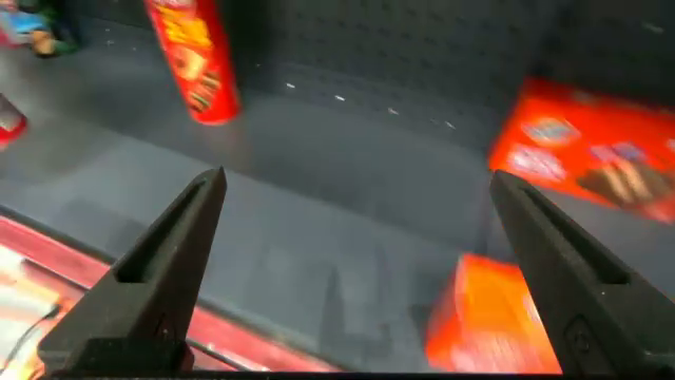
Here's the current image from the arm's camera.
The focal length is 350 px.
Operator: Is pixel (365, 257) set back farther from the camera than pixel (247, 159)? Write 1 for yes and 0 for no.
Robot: 0
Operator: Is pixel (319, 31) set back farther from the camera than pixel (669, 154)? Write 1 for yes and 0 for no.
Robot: 1
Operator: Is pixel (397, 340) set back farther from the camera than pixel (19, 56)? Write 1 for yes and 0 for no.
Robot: 0
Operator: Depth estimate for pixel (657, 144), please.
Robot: 31.8 centimeters
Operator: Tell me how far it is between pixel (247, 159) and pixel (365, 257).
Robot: 18.4 centimeters
